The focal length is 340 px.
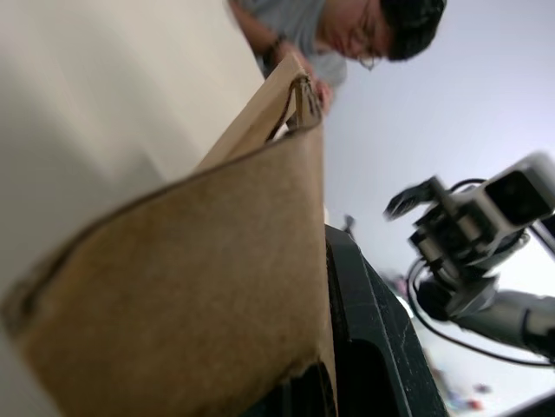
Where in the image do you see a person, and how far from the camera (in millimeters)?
[348,43], 872 millimeters

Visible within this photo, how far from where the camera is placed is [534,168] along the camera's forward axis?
0.24 meters

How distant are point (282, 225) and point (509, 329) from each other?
1.406 ft

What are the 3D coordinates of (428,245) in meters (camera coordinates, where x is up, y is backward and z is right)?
(-0.034, -0.300, 0.132)

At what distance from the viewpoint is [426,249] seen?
0.994 ft

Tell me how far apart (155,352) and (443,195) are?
291 millimetres

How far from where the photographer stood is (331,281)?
0.220ft

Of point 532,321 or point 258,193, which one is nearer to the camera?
point 258,193

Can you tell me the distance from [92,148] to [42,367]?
5.61 inches

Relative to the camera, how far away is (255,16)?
87.5cm

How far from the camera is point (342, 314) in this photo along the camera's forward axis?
6.2 centimetres

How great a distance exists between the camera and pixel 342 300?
0.06 metres

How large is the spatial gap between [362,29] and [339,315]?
93.5 cm

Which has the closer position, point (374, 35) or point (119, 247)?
point (119, 247)

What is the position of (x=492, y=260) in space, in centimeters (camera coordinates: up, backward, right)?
(-4.5, -28.1, 17.7)

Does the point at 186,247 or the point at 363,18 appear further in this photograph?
the point at 363,18

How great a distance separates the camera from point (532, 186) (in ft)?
0.79

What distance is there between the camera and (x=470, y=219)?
0.27 metres
